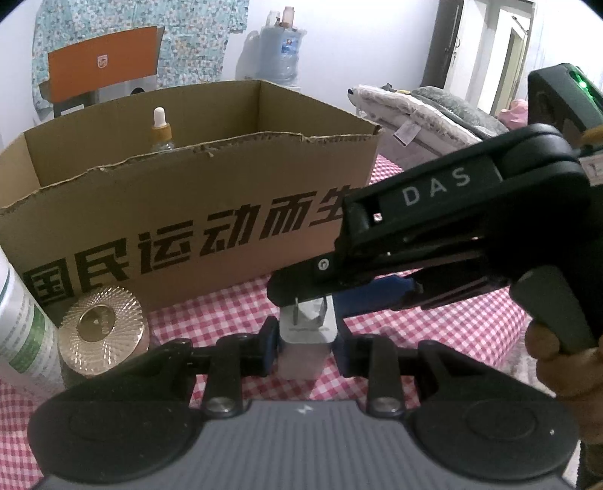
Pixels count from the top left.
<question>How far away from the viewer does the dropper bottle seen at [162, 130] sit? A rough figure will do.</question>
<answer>~23 cm</answer>
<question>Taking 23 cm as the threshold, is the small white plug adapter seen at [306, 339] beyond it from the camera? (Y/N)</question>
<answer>N</answer>
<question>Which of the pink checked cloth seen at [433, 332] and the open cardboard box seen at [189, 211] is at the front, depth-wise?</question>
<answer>the open cardboard box</answer>
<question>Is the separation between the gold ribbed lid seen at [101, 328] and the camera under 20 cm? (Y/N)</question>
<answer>Y</answer>
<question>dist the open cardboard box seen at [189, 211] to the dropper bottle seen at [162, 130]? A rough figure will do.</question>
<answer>~15 cm</answer>
